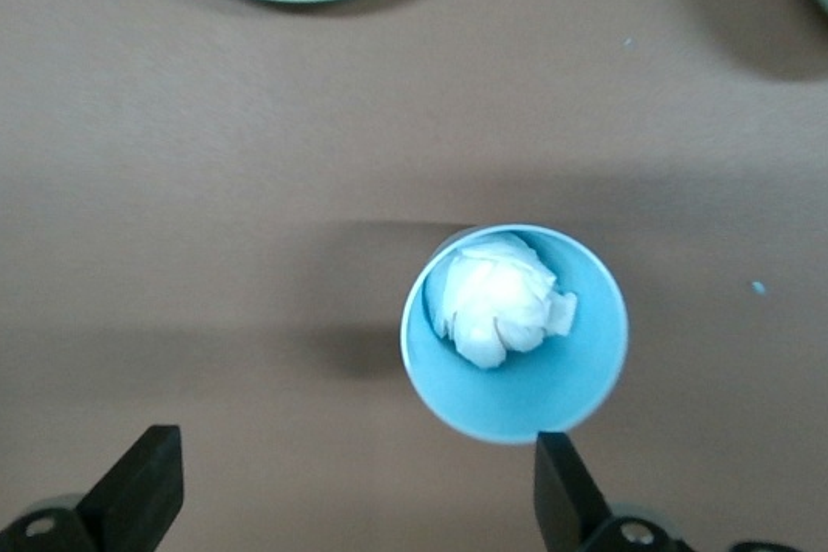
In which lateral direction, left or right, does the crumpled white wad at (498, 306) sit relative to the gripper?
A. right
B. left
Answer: A
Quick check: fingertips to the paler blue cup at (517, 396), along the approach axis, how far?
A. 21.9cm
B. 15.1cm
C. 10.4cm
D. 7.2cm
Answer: D
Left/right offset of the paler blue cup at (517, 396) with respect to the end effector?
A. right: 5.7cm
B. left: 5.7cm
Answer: A
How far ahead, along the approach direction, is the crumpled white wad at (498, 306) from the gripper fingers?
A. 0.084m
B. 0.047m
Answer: A
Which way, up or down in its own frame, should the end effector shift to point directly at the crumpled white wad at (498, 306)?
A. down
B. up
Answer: B
